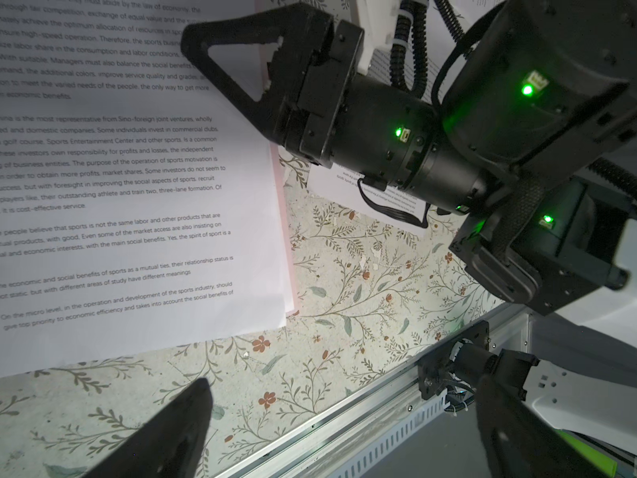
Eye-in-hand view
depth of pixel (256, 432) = 12 in
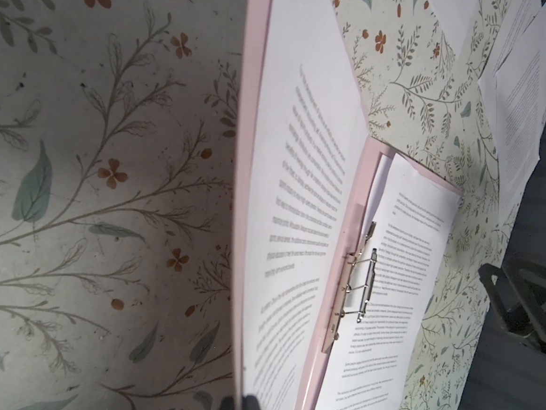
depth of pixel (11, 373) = 5 in
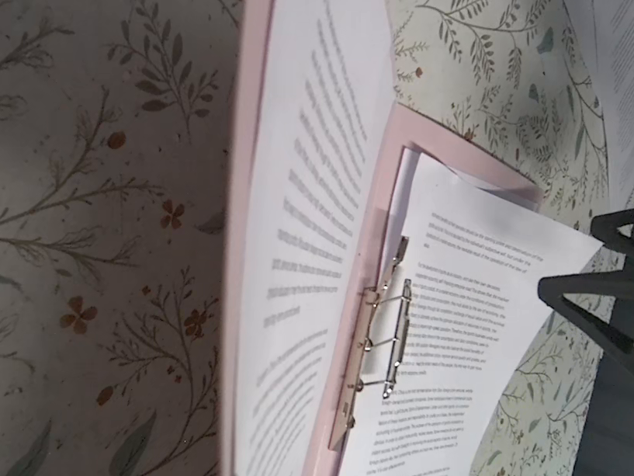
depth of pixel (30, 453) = 7 in
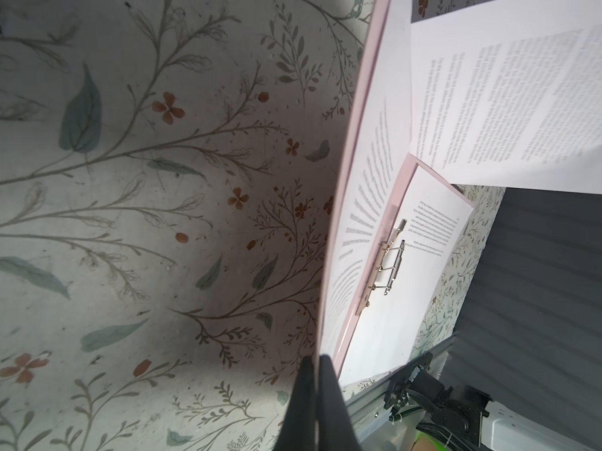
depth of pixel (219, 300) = 8 in
